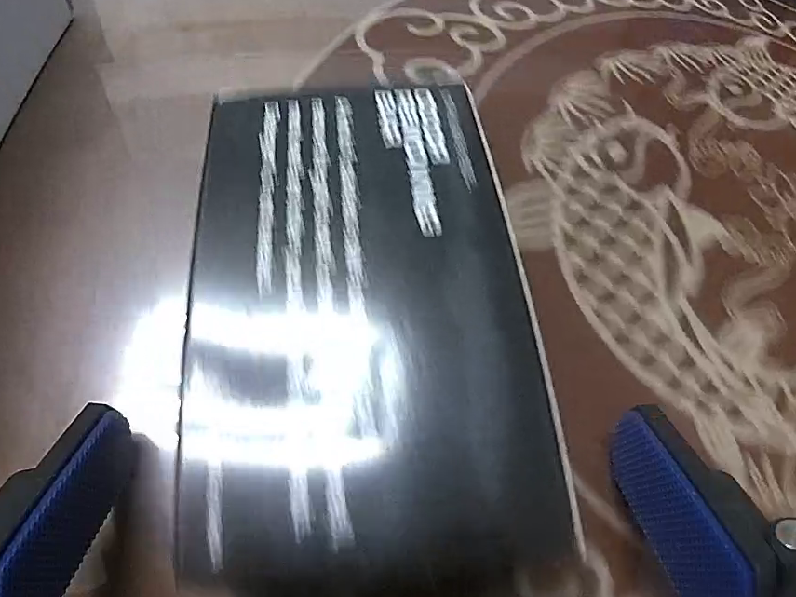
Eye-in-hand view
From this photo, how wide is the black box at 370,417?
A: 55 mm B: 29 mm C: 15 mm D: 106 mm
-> A
